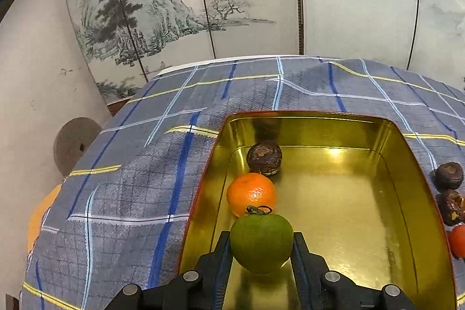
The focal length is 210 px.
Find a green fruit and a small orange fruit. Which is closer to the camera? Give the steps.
Green fruit: pixel (260, 237), depth ~ 9.9 cm
Small orange fruit: pixel (251, 189), depth ~ 15.4 cm
Depths: 9.9 < 15.4
Closer to the camera: green fruit
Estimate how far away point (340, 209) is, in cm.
17.4
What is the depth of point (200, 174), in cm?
21.4
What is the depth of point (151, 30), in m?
0.771
